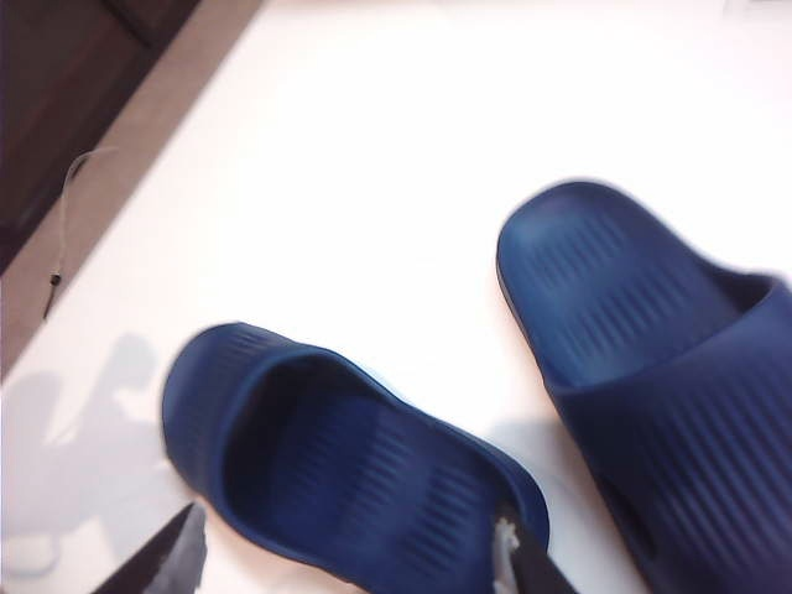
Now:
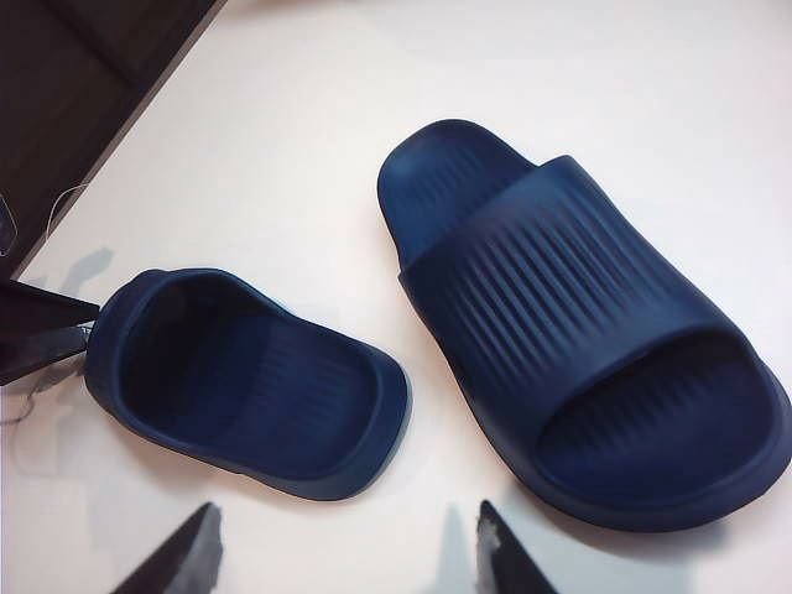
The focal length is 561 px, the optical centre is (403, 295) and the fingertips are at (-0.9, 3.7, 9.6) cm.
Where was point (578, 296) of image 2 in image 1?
out of view
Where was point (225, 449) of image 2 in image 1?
[335, 562]
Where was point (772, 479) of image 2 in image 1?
out of view
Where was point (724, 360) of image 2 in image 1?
out of view
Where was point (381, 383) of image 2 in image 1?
[524, 509]
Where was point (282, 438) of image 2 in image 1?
[403, 560]
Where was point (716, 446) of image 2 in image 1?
out of view
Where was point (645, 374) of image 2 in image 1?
out of view
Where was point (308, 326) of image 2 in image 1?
[425, 420]
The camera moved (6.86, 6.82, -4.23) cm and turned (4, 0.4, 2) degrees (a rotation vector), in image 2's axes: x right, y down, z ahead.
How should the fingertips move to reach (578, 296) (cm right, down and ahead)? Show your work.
Same point in image 1: out of view, so can't triangulate
Depth by eye ≈ 22.5 cm
Right of the camera = (x − centre x) × depth ÷ focal length = (578 − 403) × 22.5 ÷ 561 = 7.0 cm
Down from the camera = (y − centre y) × depth ÷ focal length = (296 − 295) × 22.5 ÷ 561 = 0.0 cm
Offset = (right, down, depth) − fingertips = (7.0, 0.0, 22.5) − (-0.9, 3.7, 9.6) = (7.9, -3.7, 12.9) cm
Between the fingers? no
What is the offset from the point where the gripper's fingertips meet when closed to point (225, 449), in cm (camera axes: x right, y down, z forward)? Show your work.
Same point in image 1: (335, 562)
Lens distortion: small
Without the rotation = (335, 562) rotated by (-4, -0.4, -2) degrees = (339, 614)
Shift in y = 614 − 449 = 165 px
Pixels from centre = 614 − 295 = 319 px
Depth = (focal length × move down − pixels from centre × move ahead) ÷ shift = (561 × 6.82 − 319 × (-4.23)) ÷ 165 = (3826.02 − (-1349.37)) ÷ 165 = 5175.39 ÷ 165 = 31.4 cm
Right of the camera = (x − centre x) × depth ÷ focal length = (225 − 403) × 31.4 ÷ 561 = -10.0 cm
Down from the camera = (y − centre y) × depth ÷ focal length = (449 − 295) × 31.4 ÷ 561 = 8.6 cm
Offset = (right, down, depth) − fingertips = (-10.0, 8.6, 31.4) − (-0.9, 3.7, 9.6) = (-9.1, 4.9, 21.8) cm
Between the fingers? no
